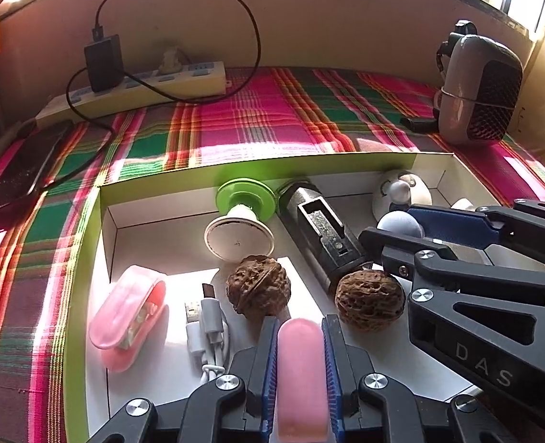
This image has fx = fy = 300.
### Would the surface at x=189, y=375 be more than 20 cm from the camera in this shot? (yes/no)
No.

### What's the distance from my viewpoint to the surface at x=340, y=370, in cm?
About 7.9 cm.

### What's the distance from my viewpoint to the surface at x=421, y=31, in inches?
About 15.6 in.

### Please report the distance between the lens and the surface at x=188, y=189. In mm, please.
About 164 mm.

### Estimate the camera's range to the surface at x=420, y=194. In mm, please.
About 169 mm.

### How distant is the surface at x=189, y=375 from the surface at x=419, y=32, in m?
About 0.576 m.

